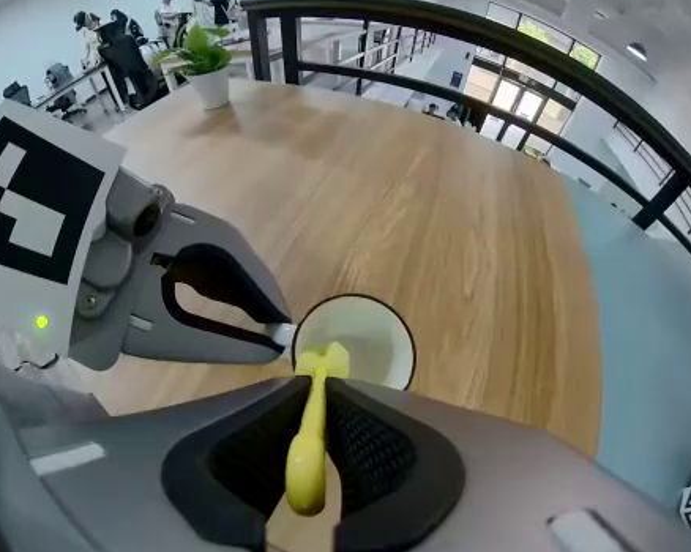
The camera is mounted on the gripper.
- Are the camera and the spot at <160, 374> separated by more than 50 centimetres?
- No
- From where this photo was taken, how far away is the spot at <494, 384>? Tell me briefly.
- About 23.6 centimetres from the camera.
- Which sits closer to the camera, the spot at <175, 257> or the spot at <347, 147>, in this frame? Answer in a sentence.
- I'd say the spot at <175, 257>.
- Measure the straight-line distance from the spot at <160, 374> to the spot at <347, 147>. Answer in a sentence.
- I get 46.6 centimetres.
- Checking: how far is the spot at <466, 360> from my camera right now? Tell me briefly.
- 24.8 centimetres, roughly.
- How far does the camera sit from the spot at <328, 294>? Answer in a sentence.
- Its depth is about 27.0 centimetres.
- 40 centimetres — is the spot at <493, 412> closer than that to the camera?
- Yes
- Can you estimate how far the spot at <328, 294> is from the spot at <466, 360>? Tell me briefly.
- About 17.1 centimetres.
